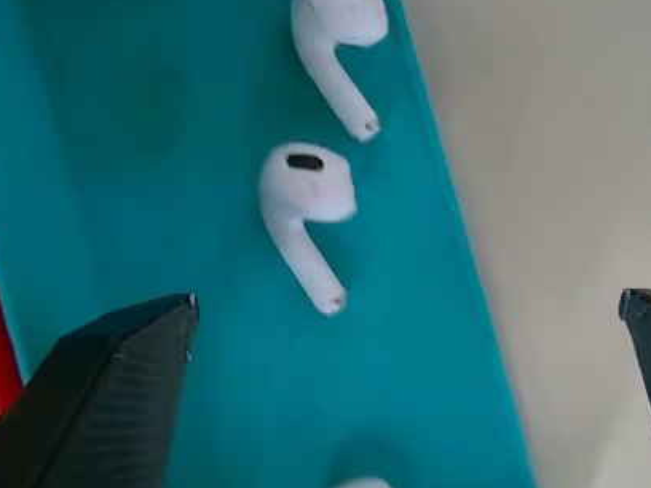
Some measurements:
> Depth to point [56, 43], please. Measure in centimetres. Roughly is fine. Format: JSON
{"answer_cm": 17}
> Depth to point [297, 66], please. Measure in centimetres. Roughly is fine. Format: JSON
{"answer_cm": 17}
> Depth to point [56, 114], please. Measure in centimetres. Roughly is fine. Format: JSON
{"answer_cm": 17}
